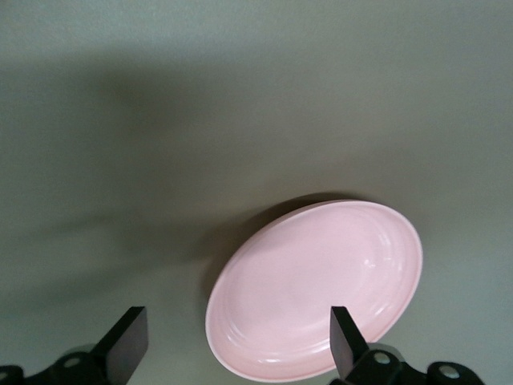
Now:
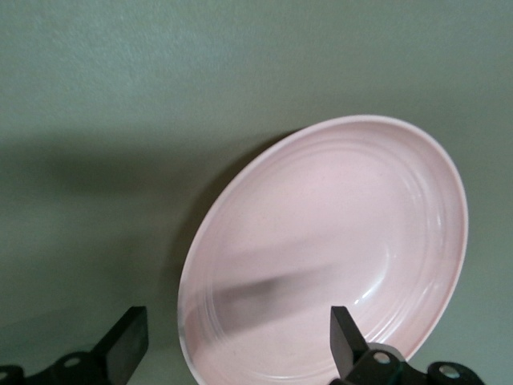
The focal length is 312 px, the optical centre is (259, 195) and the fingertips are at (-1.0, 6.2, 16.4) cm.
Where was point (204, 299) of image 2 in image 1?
[222, 307]
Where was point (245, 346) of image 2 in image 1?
[251, 334]
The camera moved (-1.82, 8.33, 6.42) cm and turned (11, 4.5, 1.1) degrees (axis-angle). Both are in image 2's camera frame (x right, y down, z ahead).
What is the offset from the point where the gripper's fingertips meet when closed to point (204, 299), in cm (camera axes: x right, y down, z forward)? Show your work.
Same point in image 1: (222, 307)
Lens distortion: small
With the camera's turn undone = (222, 307) rotated by (-11, -4.5, -1.1) degrees = (195, 384)
Shift in y = 384 - 299 = 85 px
Pixels from centre = 384 - 195 = 189 px
Depth = (focal length * move down - pixels from centre * move ahead) / shift = (312 * 8.33 - 189 * 6.42) / 85 = (2598.96 - 1213.38) / 85 = 1385.58 / 85 = 16.3 cm
Right of the camera = (x - centre x) * depth / focal length = (204 - 259) * 16.3 / 312 = -2.9 cm
Down from the camera = (y - centre y) * depth / focal length = (299 - 195) * 16.3 / 312 = 5.4 cm
Offset = (right, down, depth) - fingertips = (-2.9, 5.4, 16.3) - (-1.0, 6.2, 16.4) = (-1.9, -0.8, -0.1) cm
If I closed now, would that point be between the fingertips? yes
